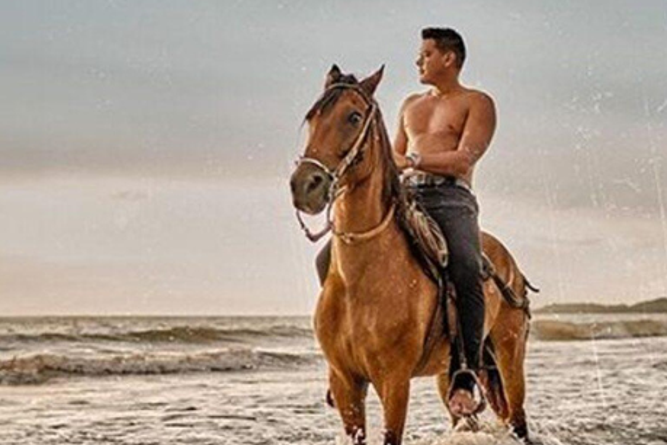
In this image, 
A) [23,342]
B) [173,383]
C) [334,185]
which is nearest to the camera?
[334,185]

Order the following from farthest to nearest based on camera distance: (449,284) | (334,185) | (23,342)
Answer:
1. (23,342)
2. (449,284)
3. (334,185)

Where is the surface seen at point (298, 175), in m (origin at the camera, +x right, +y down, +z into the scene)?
(-0.18, -0.25, 5.24)

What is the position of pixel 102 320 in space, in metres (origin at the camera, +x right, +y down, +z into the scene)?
(-18.26, 7.82, 79.95)

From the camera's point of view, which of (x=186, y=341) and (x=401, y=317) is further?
(x=186, y=341)

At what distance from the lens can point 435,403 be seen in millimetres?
13556

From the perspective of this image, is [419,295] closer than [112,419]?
Yes

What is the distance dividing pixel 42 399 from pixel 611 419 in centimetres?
809

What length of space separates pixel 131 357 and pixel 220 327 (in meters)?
19.0

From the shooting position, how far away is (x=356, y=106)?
225 inches

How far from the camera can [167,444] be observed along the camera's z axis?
30.0ft

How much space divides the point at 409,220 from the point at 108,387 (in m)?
12.1

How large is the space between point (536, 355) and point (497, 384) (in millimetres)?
18076

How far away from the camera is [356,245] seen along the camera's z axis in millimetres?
6040

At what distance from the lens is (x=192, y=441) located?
30.5 ft

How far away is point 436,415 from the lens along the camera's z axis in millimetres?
11989

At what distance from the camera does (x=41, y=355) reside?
22.3 meters

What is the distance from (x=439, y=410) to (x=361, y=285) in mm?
6879

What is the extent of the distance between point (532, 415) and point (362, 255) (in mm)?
6500

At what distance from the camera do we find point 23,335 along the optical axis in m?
35.9

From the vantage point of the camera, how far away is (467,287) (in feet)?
21.9

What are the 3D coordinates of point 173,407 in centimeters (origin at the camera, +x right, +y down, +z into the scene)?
(-205, 238, 1282)

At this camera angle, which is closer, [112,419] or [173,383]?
[112,419]
